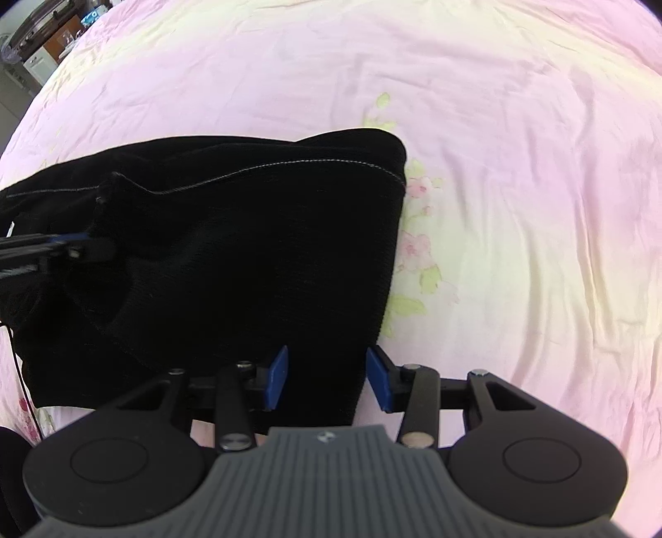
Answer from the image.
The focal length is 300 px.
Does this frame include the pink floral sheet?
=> Yes
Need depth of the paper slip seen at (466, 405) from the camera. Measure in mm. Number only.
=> No paper slip visible
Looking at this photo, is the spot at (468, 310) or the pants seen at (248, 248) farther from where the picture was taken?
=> spot at (468, 310)
